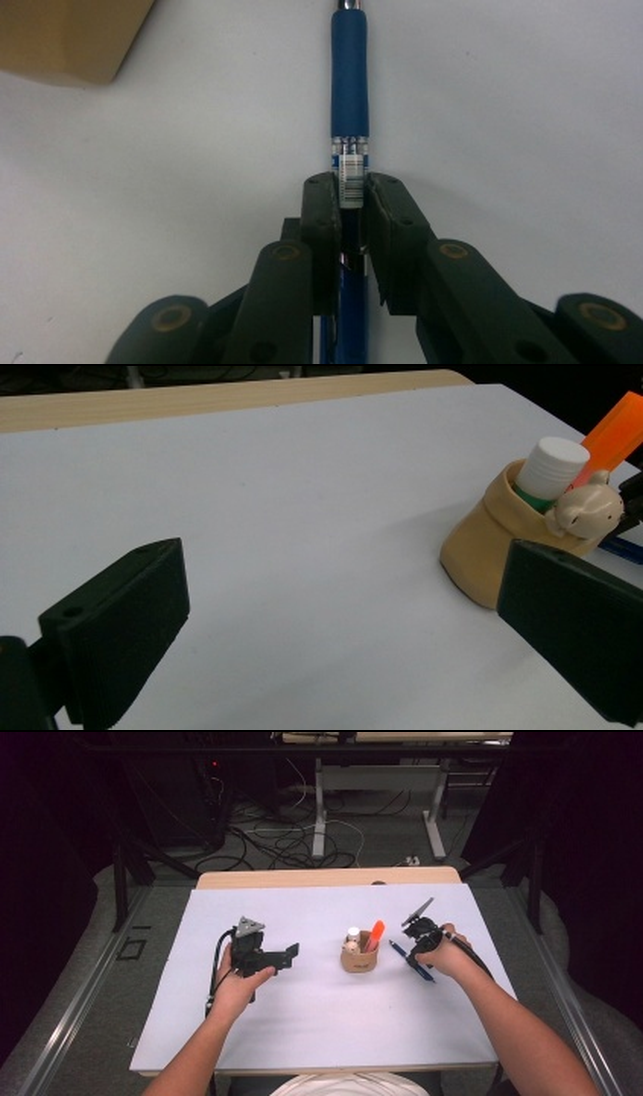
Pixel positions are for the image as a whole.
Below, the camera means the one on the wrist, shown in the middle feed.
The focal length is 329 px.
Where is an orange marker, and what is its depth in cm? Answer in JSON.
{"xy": [615, 430], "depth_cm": 18.7}
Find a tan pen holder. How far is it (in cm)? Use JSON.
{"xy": [492, 555], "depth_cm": 20.5}
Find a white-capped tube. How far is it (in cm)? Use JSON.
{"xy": [555, 465], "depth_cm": 17.0}
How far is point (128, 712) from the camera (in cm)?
15.1
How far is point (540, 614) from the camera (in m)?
0.081
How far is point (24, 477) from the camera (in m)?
0.227
